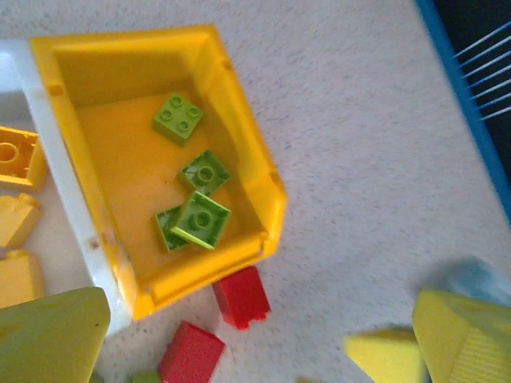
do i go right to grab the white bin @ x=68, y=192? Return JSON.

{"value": false}

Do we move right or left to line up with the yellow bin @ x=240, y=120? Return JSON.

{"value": "left"}

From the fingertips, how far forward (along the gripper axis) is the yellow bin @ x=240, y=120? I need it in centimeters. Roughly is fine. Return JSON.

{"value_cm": 15}

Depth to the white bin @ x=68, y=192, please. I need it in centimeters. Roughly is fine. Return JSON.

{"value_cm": 17}

